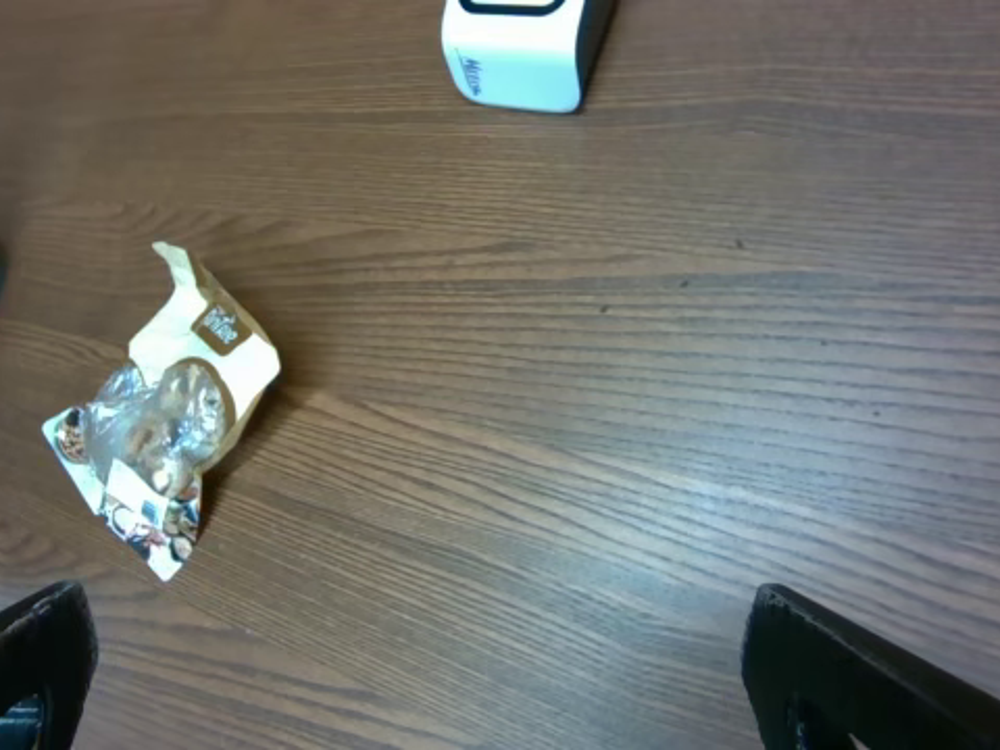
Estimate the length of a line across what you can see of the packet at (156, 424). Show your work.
Real span ≈ 17.6 cm
Opposite edges: (101, 514), (233, 300)
Span in the image = sqrt((233 - 101)^2 + (514 - 300)^2) = 251 px
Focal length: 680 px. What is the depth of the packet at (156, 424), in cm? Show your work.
Depth = focal length * real span / span in the image = 680 * 17.6 / 251 = 47.7 cm
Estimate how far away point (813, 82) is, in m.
0.38
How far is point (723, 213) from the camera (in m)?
0.38
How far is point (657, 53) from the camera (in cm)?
42.2
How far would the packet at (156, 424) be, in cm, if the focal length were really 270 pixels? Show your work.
Depth = focal length * real span / span in the image = 270 * 17.6 / 251 = 18.9 cm
